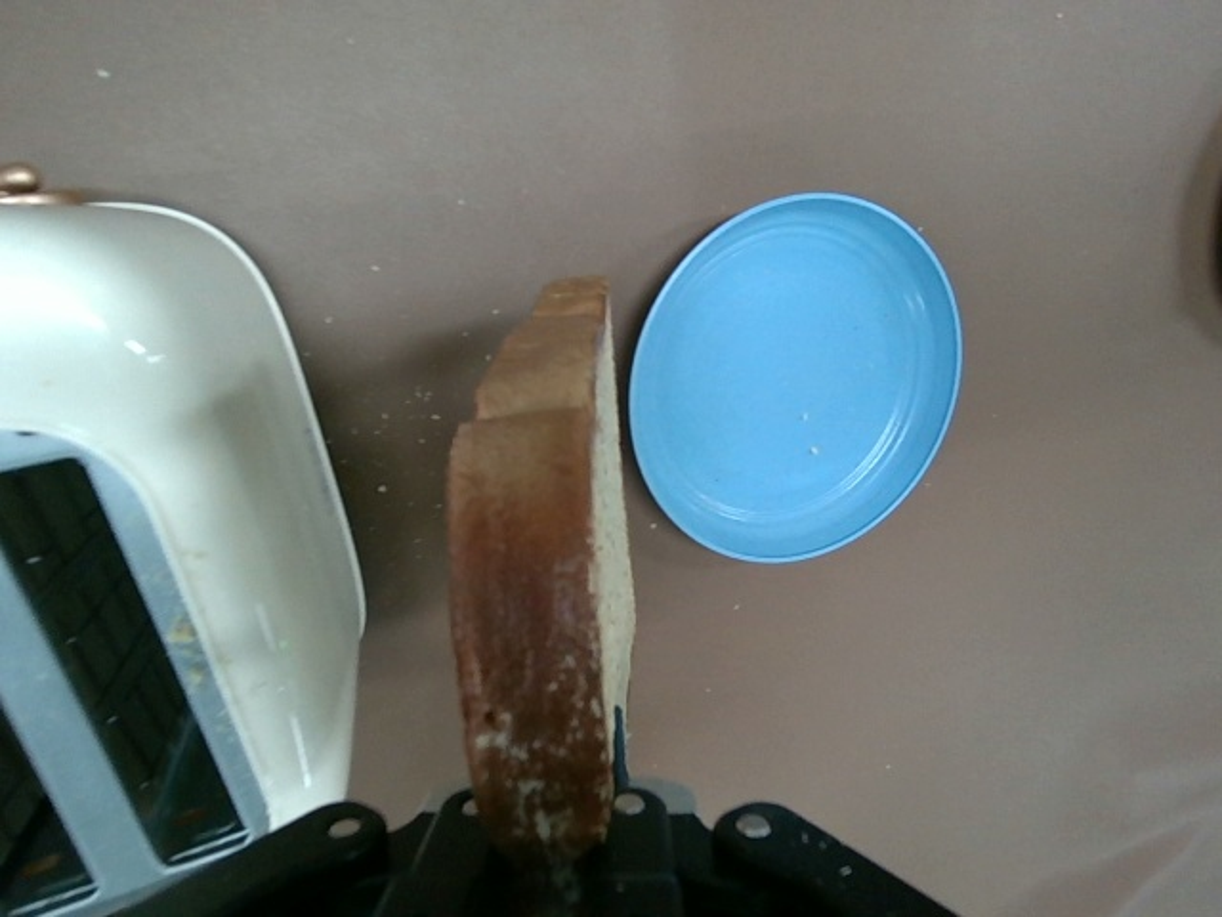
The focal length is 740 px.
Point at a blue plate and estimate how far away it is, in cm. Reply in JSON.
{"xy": [799, 358], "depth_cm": 40.9}
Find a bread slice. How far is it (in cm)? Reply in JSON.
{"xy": [541, 574], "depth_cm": 9.6}
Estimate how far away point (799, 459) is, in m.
0.43
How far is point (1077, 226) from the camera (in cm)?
44.3
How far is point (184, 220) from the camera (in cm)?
28.9
